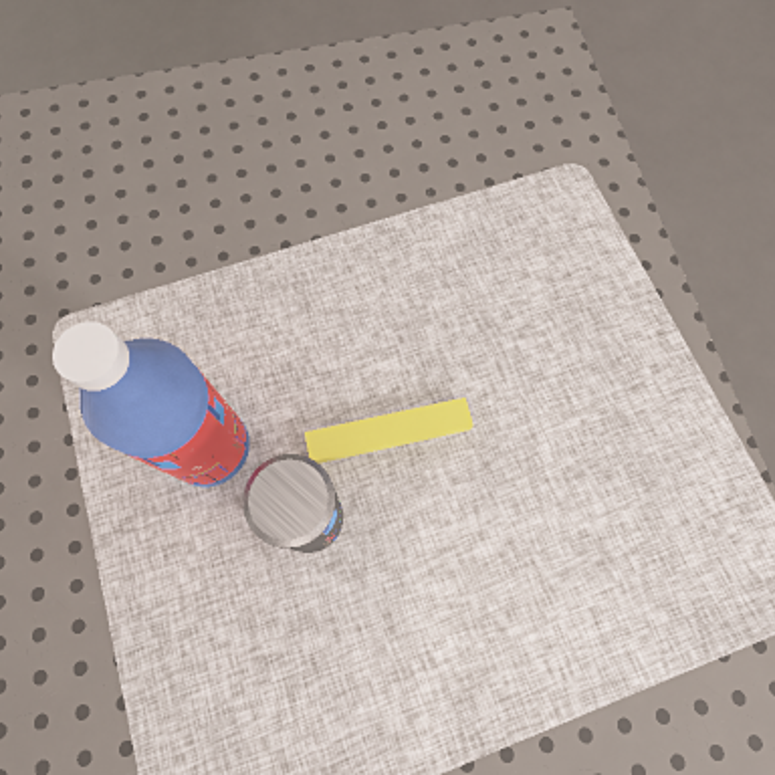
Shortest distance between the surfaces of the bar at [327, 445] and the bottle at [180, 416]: 47 mm
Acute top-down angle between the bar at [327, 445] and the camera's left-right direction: 13°
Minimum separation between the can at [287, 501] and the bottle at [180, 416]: 43 mm
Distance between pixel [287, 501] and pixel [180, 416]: 76 mm
